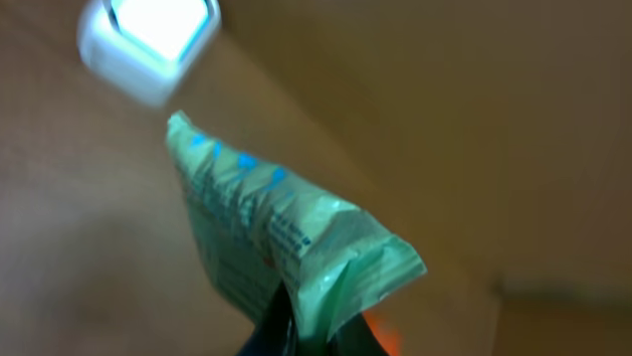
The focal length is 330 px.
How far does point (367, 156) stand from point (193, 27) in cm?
31.0

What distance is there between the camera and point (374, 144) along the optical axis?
50.0 centimetres

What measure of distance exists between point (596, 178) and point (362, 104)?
29.6 centimetres

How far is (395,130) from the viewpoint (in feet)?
1.51

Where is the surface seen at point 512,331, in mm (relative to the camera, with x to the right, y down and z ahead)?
(407, 317, 673)

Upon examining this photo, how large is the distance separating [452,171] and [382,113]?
0.457 ft

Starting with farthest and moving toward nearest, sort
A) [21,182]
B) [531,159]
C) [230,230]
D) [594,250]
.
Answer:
[594,250] > [531,159] > [21,182] > [230,230]

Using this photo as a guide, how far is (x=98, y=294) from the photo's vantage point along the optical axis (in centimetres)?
31.2

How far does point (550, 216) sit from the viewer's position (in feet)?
1.55

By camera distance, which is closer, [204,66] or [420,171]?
[204,66]

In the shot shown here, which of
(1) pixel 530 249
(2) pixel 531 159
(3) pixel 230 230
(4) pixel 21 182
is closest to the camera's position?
(3) pixel 230 230

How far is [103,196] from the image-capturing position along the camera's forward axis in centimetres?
32.9

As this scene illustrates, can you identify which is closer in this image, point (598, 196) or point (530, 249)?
point (598, 196)

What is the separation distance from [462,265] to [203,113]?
1.827 feet

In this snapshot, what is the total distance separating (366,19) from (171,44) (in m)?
0.20

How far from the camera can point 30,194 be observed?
29.6 cm

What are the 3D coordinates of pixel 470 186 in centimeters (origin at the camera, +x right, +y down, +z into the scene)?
(23.1, 1.3, 48.8)

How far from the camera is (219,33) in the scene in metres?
0.44

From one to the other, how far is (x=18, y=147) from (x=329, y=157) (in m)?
0.36

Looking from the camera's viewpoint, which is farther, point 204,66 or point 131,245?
point 204,66

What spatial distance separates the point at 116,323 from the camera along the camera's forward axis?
0.32 meters

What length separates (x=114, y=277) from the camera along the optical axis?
12.66 inches

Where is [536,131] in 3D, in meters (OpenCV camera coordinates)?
(0.252, -0.054, 0.372)
